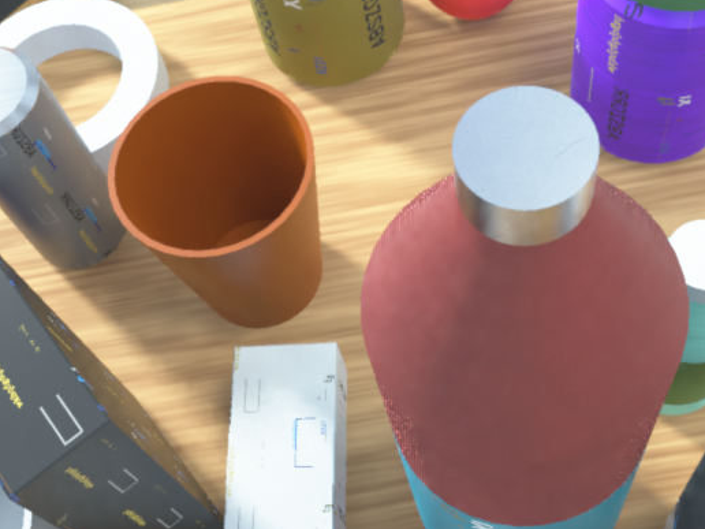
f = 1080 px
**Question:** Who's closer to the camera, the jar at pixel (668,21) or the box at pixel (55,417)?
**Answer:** The box is the nearer one.

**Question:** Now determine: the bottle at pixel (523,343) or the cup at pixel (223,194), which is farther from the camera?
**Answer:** The cup, I'd say.

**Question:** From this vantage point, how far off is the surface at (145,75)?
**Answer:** That's 60.4 centimetres.

